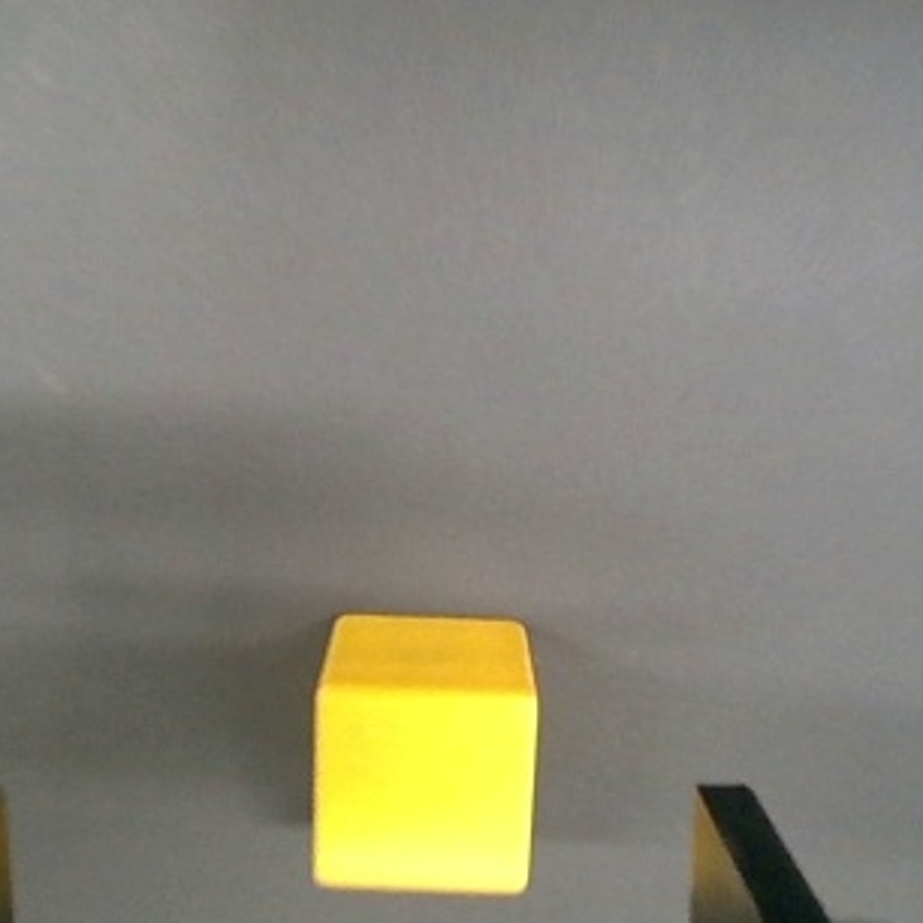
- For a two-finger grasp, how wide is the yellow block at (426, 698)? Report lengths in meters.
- 0.048 m
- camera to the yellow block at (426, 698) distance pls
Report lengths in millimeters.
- 255 mm
